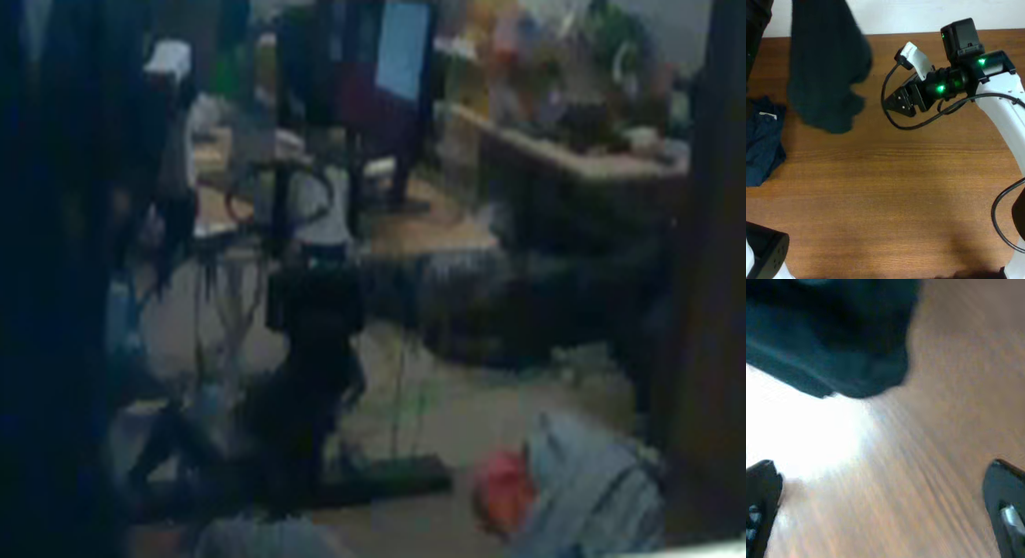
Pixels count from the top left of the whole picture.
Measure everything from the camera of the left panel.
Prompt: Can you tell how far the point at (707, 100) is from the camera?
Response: 23.0 inches.

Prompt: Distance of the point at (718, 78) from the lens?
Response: 22.8 inches.

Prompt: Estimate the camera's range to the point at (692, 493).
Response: 25.3 inches.

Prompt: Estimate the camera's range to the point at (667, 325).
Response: 24.0 inches.

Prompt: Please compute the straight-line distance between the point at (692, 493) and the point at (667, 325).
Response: 3.9 inches.

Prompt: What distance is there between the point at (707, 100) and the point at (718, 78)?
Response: 0.5 inches.

